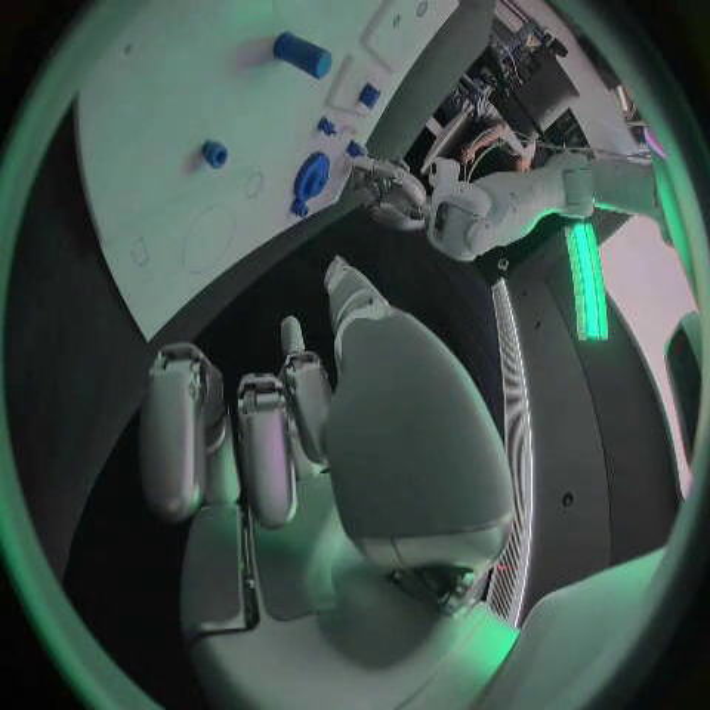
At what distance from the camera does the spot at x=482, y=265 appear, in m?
2.2 metres from the camera.
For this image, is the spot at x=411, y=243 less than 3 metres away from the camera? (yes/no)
yes
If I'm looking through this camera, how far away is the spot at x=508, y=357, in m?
It's 1.5 metres away.
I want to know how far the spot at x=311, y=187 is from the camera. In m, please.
Maybe 0.2 metres.
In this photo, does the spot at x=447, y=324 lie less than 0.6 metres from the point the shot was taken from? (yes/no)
no
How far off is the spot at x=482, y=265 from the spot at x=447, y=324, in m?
About 1.6 metres apart.
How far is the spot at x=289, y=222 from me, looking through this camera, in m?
I'd estimate 0.3 metres.
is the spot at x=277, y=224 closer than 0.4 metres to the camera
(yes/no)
yes
